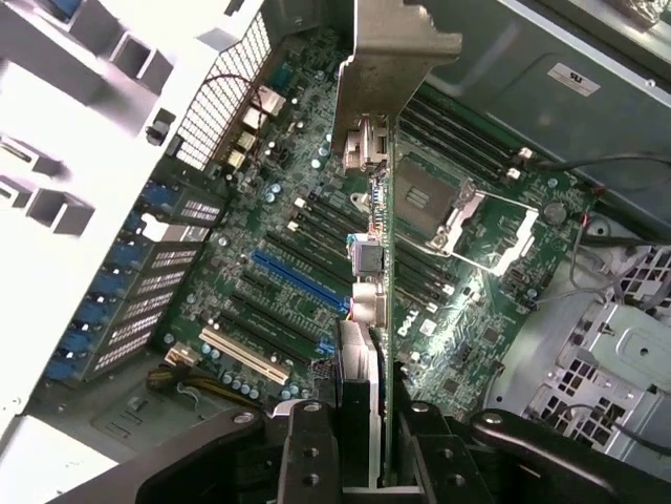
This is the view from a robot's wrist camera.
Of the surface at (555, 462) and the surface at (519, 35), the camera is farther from the surface at (519, 35).
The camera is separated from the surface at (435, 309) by 35 cm.
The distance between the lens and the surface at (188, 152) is 28 cm.
